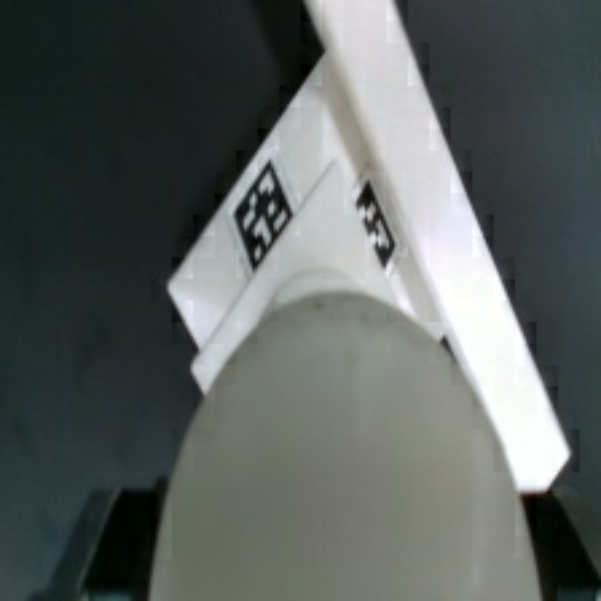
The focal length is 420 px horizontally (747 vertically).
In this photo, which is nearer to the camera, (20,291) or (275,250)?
(275,250)

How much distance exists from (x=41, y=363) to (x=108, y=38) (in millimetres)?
87

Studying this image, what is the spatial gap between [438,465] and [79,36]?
172 mm

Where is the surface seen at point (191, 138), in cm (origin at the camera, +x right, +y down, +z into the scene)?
(-4.8, -3.7, 17.9)

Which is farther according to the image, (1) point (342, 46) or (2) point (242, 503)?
(1) point (342, 46)

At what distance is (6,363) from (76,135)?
0.07 meters

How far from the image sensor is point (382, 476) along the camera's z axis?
0.07 meters

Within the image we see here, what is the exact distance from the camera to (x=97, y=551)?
0.08m

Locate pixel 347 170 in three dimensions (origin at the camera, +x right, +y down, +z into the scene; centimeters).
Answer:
(1.7, -2.8, 16.7)

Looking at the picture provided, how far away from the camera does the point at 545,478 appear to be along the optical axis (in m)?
0.17

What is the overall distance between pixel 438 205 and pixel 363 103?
3.5cm

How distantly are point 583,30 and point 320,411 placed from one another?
0.587 ft

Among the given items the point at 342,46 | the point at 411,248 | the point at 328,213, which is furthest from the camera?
the point at 411,248

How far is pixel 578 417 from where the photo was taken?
20.4cm

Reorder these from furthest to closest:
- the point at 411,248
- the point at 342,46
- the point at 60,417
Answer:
the point at 60,417
the point at 411,248
the point at 342,46

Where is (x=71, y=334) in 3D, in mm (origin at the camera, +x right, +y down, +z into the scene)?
(-104, 10, 189)

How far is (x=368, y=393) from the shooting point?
68 mm

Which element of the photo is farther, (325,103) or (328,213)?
(325,103)

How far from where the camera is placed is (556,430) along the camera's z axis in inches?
6.78

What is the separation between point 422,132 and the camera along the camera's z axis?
0.500 feet

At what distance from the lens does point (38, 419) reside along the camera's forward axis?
0.635 feet

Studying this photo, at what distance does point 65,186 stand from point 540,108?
0.670ft

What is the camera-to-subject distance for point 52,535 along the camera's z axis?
201 mm
